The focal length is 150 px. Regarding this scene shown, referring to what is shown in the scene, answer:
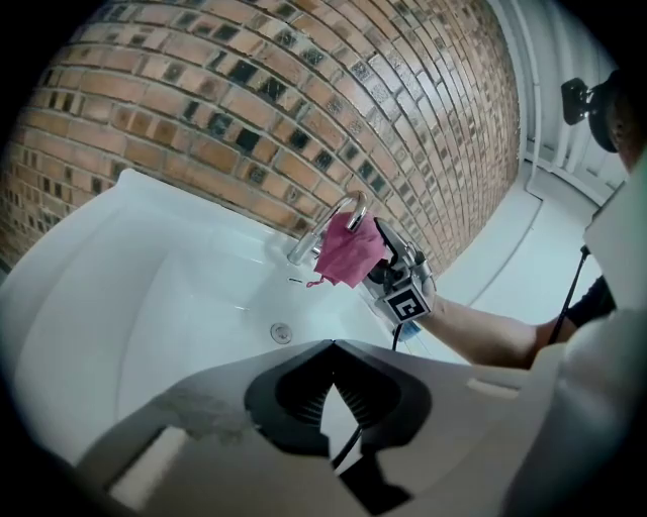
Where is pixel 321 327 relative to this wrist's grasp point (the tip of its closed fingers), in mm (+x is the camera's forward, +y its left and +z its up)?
(278, 20, -125)

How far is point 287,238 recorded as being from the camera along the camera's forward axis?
443 millimetres

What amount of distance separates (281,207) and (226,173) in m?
0.16

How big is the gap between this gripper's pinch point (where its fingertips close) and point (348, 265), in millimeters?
149

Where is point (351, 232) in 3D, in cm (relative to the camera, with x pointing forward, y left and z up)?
(25.9, -4.3, 4.9)

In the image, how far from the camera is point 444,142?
1.309 feet

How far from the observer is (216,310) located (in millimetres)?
250

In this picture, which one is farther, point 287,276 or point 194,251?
point 287,276

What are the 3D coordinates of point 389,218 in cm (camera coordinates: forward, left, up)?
(53.8, -23.7, 16.0)

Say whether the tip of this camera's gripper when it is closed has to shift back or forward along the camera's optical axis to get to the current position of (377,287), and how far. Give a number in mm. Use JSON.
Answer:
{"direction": "forward", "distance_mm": 138}

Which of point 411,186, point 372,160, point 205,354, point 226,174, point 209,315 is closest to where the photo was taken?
point 205,354

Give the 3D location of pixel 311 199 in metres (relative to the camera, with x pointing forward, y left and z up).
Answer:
(0.402, 0.040, 0.171)

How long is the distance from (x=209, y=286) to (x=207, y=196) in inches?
8.55

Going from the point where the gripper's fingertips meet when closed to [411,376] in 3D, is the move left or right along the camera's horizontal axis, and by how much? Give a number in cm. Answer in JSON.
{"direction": "right", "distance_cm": 2.9}

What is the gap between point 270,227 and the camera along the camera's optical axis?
41.0 cm

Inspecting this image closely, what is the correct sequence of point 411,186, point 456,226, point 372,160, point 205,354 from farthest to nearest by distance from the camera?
point 456,226 > point 411,186 > point 372,160 > point 205,354

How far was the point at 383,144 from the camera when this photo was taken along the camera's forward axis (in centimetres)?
36.1

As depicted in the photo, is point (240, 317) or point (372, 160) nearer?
point (240, 317)

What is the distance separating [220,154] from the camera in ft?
0.84

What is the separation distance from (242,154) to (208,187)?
0.11 m

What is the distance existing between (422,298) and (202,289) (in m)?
0.38

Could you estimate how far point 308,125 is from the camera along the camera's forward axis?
0.933 ft

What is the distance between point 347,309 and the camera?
48.1cm

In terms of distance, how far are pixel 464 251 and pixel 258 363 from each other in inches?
60.21

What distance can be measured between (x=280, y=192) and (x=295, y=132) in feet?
0.49

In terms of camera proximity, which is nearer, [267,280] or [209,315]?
[209,315]

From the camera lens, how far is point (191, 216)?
0.27 meters
